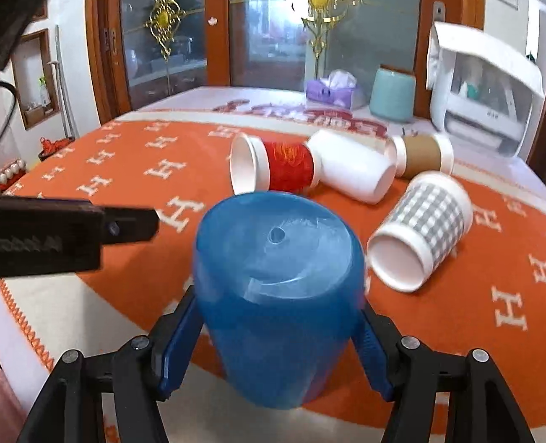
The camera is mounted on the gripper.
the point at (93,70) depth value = 956 mm
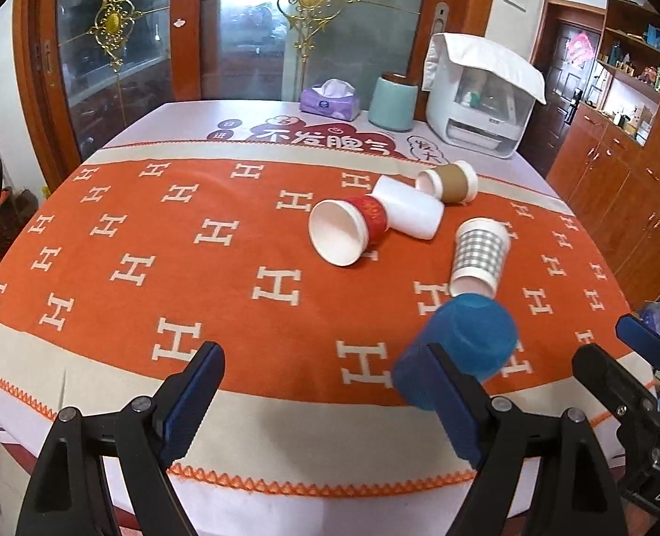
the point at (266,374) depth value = 237 mm
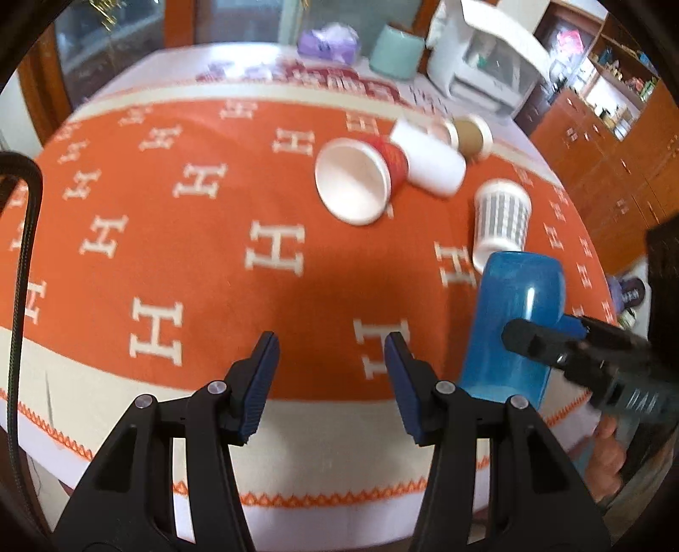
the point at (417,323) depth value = 209 mm
